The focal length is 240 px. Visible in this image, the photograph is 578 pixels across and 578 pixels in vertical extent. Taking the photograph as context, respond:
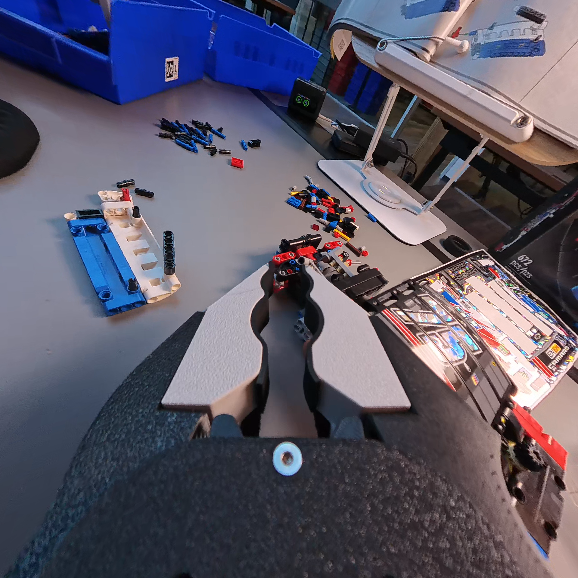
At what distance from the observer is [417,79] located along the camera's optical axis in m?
0.297

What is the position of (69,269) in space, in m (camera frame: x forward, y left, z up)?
(0.170, 0.154, 0.013)

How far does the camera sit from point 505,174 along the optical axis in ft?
4.148

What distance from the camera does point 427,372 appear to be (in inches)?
2.85

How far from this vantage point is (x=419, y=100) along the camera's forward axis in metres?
3.207

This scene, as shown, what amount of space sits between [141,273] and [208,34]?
1.737 feet

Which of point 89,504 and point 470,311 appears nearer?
point 89,504

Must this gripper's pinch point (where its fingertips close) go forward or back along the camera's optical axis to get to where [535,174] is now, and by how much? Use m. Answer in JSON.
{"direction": "forward", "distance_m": 1.005}

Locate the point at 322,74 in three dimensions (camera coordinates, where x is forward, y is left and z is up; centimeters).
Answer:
(449.4, -62.8, 396.9)

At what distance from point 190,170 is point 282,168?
144mm

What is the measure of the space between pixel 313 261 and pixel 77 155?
0.853ft

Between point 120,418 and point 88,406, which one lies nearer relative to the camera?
point 120,418

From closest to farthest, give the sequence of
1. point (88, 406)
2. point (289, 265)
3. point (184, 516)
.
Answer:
point (184, 516) → point (88, 406) → point (289, 265)

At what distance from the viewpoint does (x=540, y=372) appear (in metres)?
0.247

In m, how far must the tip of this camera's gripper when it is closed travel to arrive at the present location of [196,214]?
0.148

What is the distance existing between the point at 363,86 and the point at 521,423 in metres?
5.450

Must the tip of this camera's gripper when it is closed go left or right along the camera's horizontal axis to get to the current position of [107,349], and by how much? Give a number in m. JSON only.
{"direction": "left", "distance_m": 0.111}

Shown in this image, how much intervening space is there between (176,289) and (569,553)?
0.324m

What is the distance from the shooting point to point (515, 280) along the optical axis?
1.157ft

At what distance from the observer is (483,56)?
26.5cm

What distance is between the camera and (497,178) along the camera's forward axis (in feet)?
4.272

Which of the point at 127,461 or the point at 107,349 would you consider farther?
the point at 107,349

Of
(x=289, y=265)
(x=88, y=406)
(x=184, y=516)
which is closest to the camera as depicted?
(x=184, y=516)

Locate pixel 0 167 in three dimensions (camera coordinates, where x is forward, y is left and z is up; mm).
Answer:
(194, 230, 97)

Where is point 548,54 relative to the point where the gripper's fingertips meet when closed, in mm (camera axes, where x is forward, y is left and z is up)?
(89, -259, 219)

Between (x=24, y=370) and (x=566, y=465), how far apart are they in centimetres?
39.8

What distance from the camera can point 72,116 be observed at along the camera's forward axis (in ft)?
0.917
